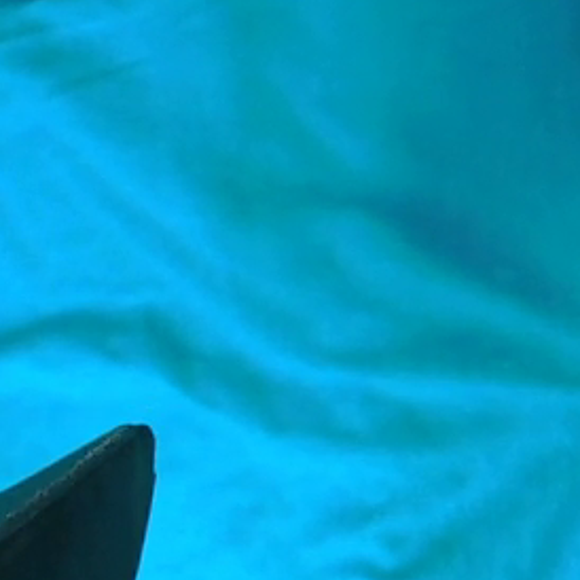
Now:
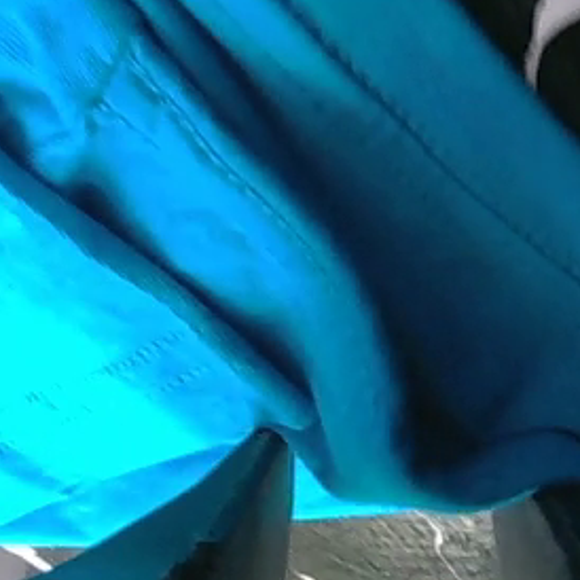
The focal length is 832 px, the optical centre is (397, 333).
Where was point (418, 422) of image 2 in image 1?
out of view
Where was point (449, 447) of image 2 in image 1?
out of view
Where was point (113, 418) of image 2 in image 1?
out of view
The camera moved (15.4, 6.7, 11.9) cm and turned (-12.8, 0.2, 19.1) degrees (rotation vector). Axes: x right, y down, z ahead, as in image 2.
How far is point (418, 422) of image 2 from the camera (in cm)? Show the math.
Match in image 1: out of view, so can't triangulate
Depth by eye ≈ 12.7 cm
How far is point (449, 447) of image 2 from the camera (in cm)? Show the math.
Match in image 1: out of view, so can't triangulate
Depth by eye ≈ 12.8 cm
